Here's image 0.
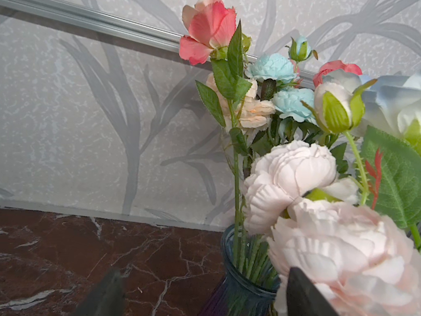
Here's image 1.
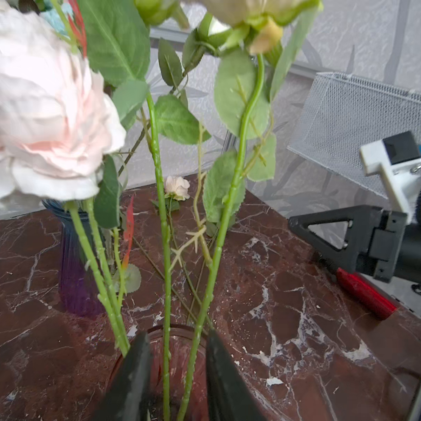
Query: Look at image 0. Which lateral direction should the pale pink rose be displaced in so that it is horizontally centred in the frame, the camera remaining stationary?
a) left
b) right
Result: a
